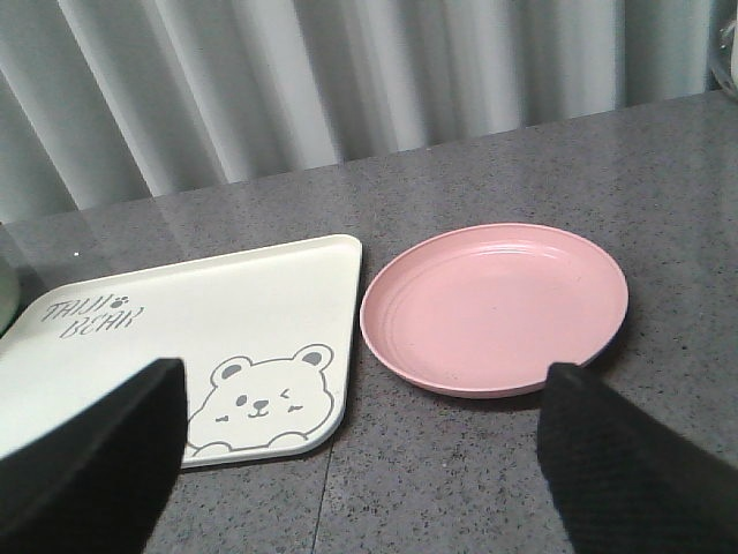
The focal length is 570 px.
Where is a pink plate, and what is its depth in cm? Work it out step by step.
Location: (469, 314)
Opposite edges: (361, 311), (625, 311)
Span in the image = 625 - 361 = 264 px
True span ≈ 18.9 cm
Depth = focal length · true span / span in the image = 570 · 18.9 / 264 = 40.8 cm
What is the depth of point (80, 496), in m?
0.08
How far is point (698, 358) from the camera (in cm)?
37.2
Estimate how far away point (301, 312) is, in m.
0.51
